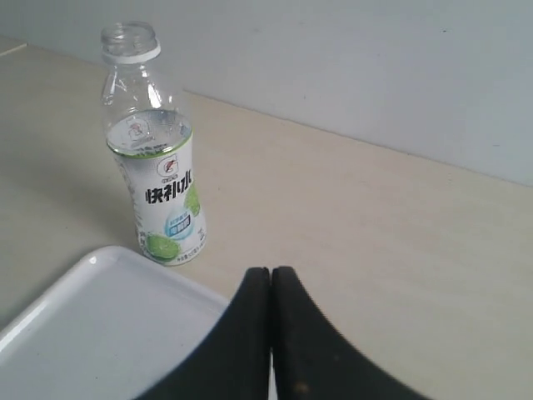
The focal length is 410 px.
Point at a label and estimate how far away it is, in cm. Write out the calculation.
Position in the image: (160, 181)
Edge pixels: (135, 211), (197, 196)
Apparent span = √((197 - 135)² + (211 - 196)²) = 64 px
Real span ≈ 5.4 cm
Depth = focal length × real span / apparent span = 410 × 5.4 / 64 = 34.6 cm
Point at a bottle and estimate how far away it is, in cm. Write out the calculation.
Position in the image: (146, 128)
Edge pixels: (114, 154), (192, 129)
Apparent span = √((192 - 114)² + (154 - 129)²) = 82 px
Real span ≈ 5.9 cm
Depth = focal length × real span / apparent span = 410 × 5.9 / 82 = 29.5 cm
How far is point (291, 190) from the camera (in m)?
0.501
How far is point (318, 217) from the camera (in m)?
0.472
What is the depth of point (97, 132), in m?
0.568
